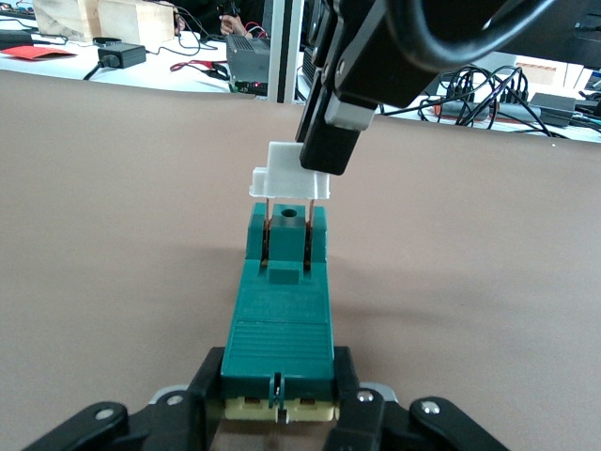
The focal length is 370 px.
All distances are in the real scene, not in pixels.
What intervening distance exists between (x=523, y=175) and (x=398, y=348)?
34.5 cm

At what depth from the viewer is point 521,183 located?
40.4 centimetres

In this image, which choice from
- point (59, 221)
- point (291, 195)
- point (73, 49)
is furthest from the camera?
point (73, 49)

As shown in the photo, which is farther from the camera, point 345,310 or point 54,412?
point 345,310

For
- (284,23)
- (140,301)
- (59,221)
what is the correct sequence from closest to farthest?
(140,301) < (59,221) < (284,23)

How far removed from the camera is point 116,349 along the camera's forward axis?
0.546 ft

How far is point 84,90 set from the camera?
1.638ft

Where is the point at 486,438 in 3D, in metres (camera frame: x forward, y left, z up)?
(0.094, -0.048, -0.054)

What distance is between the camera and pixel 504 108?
67.3cm

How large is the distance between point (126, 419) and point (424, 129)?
535 millimetres

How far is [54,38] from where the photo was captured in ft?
2.70

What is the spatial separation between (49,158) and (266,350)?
0.30 metres

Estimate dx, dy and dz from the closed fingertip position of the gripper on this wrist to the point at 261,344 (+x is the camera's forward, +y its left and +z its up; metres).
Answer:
(-0.023, 0.006, 0.018)

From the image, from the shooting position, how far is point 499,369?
0.18 metres

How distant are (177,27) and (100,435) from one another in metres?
1.16

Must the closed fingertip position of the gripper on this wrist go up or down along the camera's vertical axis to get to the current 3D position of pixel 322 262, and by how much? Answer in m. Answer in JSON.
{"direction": "up", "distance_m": 0.046}

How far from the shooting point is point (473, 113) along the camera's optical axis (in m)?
0.62

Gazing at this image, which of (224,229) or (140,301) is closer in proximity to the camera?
(140,301)

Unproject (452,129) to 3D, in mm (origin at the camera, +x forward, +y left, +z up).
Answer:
(562, -231, 156)

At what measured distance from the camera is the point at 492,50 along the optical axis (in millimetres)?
104

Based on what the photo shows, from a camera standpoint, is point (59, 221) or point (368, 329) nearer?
point (368, 329)

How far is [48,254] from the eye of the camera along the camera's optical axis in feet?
0.71

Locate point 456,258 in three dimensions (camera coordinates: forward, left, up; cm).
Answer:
(26.3, -11.1, -2.1)

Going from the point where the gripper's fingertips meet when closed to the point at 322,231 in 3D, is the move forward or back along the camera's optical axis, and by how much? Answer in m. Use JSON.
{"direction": "forward", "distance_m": 0.020}

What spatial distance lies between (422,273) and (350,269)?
49 mm

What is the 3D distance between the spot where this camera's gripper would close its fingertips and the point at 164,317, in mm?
67

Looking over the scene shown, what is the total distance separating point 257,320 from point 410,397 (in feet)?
0.26
